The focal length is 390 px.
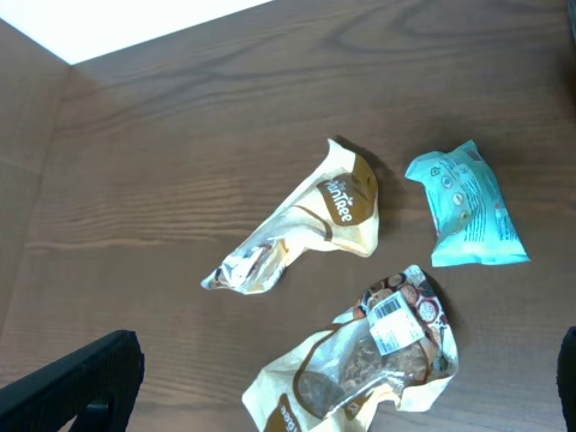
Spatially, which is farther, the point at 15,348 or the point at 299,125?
the point at 15,348

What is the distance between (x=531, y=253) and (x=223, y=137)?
1.271 feet

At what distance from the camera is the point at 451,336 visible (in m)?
0.304

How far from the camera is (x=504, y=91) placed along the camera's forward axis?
37.2cm

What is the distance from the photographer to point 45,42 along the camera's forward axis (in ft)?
2.310

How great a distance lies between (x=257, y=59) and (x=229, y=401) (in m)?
0.431

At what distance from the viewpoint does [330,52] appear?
488 millimetres

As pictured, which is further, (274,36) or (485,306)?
(274,36)

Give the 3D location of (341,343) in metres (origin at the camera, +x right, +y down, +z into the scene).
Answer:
(0.051, 0.122, 0.368)

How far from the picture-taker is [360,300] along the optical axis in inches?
14.92

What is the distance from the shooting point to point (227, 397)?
0.421m

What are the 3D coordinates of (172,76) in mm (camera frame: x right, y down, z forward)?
(-175, -214, 615)

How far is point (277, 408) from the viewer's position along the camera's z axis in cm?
36.3

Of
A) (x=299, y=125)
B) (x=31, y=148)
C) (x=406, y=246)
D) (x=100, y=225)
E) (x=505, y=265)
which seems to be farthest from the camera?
(x=31, y=148)

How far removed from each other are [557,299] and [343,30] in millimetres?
389

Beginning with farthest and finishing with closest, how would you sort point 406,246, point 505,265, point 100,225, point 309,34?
point 100,225
point 309,34
point 406,246
point 505,265

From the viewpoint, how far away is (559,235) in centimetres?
31.6

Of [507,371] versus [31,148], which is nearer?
[507,371]

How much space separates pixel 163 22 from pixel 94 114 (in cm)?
19.1

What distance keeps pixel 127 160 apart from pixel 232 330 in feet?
1.049

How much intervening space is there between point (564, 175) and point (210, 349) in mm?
402

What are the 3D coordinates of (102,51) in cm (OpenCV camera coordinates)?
(-32.0, -28.7, 70.8)

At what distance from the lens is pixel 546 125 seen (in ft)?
1.133
